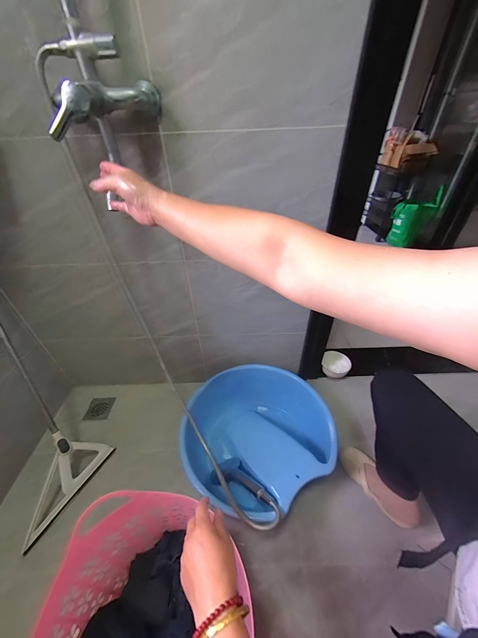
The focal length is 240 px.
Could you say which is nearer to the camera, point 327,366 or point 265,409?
point 265,409

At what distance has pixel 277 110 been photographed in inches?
19.98

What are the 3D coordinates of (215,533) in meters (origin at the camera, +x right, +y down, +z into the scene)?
(-0.031, 0.287, 0.325)

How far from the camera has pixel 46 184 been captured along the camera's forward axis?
597 mm

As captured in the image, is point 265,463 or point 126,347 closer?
point 265,463

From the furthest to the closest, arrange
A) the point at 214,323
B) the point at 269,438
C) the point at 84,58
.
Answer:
the point at 214,323
the point at 269,438
the point at 84,58

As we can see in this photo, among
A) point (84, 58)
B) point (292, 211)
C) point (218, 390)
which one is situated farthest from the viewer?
point (218, 390)

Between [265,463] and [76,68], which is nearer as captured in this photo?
[76,68]

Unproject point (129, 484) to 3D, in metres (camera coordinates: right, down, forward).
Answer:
(-0.387, 0.582, 0.855)

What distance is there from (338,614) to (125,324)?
0.99m

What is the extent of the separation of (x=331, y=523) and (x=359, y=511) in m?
0.10

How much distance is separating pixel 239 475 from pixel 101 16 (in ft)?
3.46

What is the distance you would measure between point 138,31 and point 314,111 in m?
0.35

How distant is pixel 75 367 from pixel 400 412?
114.5 cm

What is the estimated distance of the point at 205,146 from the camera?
0.55 metres

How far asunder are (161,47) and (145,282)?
20.32 inches

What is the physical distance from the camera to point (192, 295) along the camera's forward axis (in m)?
0.82

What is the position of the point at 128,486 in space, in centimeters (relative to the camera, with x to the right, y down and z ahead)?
(-38.7, 58.5, 84.9)

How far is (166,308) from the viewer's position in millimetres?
830

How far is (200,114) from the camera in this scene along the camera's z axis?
52.2 cm

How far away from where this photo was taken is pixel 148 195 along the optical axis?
34.1 centimetres

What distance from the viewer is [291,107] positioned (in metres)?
0.50

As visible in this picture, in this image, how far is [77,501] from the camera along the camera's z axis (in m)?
0.77
